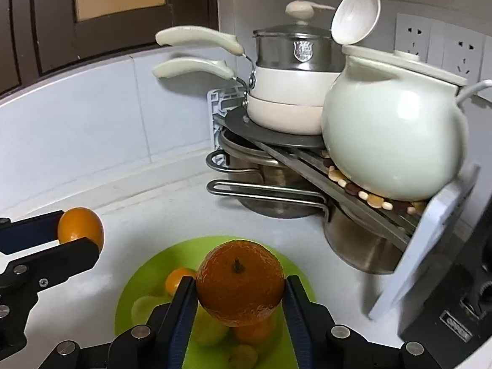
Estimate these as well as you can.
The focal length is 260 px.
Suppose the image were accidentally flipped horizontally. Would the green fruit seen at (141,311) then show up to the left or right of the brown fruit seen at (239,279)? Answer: right
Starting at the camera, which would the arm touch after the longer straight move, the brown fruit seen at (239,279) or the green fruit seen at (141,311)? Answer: the green fruit
